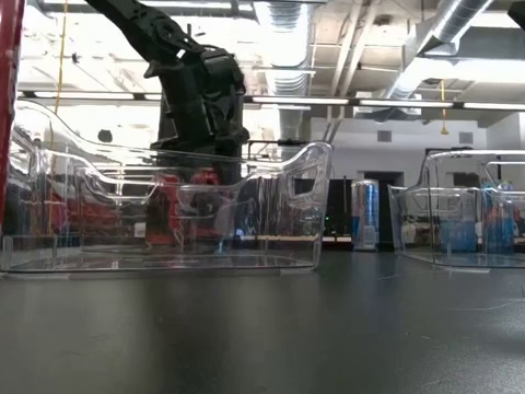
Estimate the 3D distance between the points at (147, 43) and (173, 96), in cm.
8.4
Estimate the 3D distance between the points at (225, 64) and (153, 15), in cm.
12.5
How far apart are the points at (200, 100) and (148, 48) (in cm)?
10.5
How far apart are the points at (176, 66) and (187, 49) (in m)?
0.031
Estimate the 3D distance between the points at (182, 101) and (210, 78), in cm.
6.3
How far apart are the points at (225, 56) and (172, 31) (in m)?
0.100
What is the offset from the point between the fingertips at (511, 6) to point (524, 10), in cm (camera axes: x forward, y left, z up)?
-1.8, -0.5, -1.5
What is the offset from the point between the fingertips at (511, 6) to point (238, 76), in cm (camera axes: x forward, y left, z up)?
15.9, 37.8, -3.7
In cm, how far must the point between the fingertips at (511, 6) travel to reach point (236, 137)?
41.4
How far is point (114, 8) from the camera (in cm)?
51.1
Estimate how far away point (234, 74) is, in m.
0.613
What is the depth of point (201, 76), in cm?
59.0
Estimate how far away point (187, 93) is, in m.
0.562
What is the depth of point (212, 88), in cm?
60.1
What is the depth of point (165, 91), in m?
0.564
